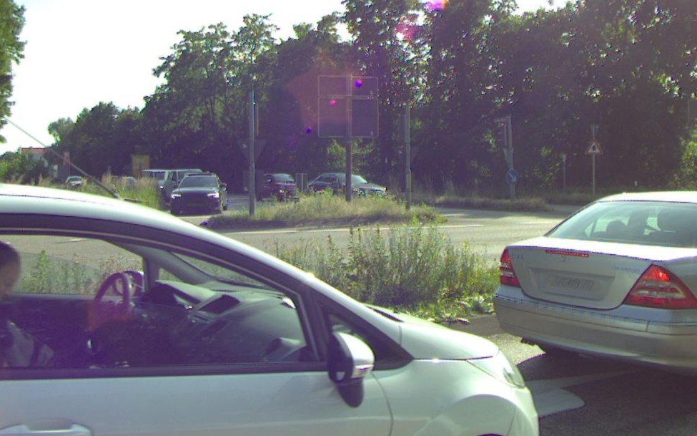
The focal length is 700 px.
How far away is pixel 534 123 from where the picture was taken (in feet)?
160

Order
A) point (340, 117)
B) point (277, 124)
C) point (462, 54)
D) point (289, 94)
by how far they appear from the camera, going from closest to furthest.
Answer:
1. point (340, 117)
2. point (462, 54)
3. point (289, 94)
4. point (277, 124)

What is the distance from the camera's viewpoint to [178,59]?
2744 inches

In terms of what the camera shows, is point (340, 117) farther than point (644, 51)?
No

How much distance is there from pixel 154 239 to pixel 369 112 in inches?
821

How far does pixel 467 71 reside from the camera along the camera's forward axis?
1944 inches

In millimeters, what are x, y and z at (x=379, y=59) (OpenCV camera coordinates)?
(2045, -10664, 49543)

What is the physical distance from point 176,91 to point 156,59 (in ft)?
34.0

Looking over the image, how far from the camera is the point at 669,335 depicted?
5.02m

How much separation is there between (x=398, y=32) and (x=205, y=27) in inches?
931

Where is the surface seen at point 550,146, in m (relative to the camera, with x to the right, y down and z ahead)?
(13.72, -4.85, 50.97)

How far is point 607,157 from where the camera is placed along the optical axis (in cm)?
4977

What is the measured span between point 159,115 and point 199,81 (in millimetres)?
6537

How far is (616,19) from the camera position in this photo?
4570cm

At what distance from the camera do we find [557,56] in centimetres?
4572

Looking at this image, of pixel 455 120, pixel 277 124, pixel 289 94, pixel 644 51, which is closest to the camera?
pixel 644 51

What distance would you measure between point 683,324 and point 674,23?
42.8 m

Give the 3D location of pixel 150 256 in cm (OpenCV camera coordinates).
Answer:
(-95, 18, 328)

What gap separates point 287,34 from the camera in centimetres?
5539

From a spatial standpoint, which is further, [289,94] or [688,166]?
[289,94]

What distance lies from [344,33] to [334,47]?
9523 millimetres

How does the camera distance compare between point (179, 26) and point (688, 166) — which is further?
point (179, 26)

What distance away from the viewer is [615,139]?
52.7 metres
